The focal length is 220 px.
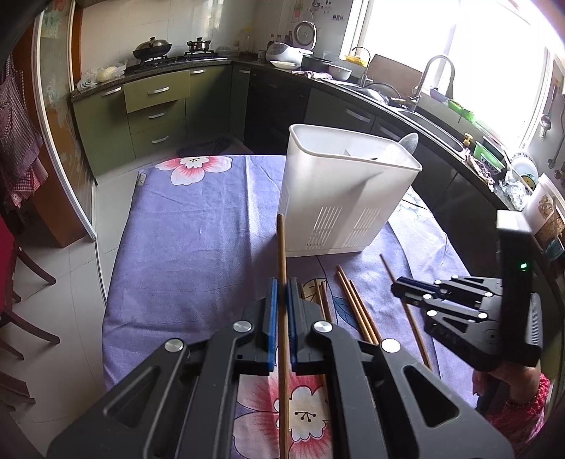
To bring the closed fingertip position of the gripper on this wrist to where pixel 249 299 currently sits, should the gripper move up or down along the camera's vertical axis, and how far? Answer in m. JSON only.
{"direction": "down", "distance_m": 0.043}

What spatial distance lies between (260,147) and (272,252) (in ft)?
4.68

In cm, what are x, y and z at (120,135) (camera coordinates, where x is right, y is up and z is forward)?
(-118.1, 70.7, 116.4)

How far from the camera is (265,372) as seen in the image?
0.217ft

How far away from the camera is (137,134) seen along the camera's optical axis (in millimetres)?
1264

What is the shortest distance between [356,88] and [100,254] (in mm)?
1797

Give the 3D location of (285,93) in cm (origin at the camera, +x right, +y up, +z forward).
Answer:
(2.6, 80.9, 108.6)

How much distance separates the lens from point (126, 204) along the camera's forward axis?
1221 millimetres

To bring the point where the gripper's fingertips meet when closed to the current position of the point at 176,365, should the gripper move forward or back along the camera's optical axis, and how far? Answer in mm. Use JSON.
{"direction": "back", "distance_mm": 75}

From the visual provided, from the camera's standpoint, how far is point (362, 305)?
0.815 ft

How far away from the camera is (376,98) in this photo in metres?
0.92

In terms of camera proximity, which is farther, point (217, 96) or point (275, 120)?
point (217, 96)

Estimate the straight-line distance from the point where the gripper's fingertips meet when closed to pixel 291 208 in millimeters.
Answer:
104

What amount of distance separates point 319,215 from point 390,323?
170 millimetres

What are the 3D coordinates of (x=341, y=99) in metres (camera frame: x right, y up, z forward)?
(0.278, 0.604, 0.837)

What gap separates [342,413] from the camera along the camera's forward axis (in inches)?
1.59

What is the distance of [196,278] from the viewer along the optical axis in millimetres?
244

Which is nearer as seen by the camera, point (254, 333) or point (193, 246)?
point (254, 333)

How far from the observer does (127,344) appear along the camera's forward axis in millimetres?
172

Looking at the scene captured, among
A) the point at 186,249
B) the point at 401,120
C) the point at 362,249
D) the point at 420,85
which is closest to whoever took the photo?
the point at 186,249

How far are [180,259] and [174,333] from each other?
98 mm

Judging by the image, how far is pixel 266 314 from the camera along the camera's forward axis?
0.09 meters

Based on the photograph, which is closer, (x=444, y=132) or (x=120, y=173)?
(x=444, y=132)

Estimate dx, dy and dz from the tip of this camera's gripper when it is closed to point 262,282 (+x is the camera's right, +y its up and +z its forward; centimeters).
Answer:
(-2.1, -2.6, 12.4)

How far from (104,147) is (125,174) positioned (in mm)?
327

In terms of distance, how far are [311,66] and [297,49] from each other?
0.849 feet

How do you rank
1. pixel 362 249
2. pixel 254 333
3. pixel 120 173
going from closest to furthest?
pixel 254 333 → pixel 362 249 → pixel 120 173
